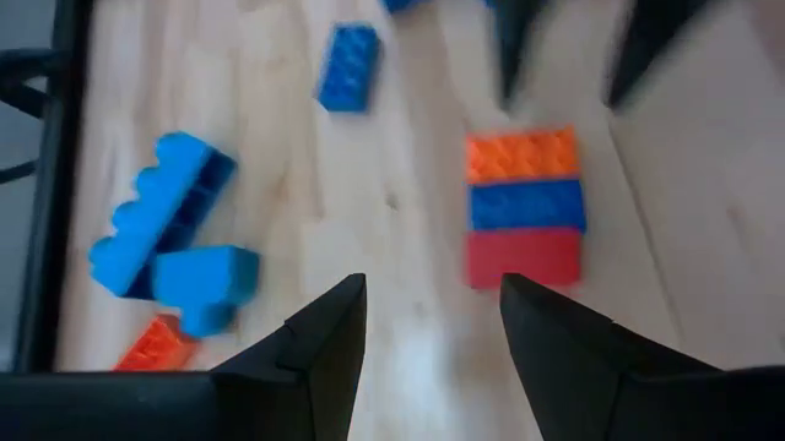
To get the orange block @ 532,154 to the horizontal middle of the wrist-camera image, which way does it need to be moved sideways?
a) left
b) right
Answer: a)
Which horizontal direction does the blue block @ 156,221 take toward the red block @ 535,252 in this image, right or left?
a) left
b) right
Answer: b)
For moving the red block @ 535,252 to the orange block @ 532,154, state the direction in the image: up or down.
a) up
b) down
Answer: a)
Take the blue block @ 156,221 as the reference point: in the frame, is the orange block @ 532,154 up or down from it?
a) up
b) down
Answer: a)
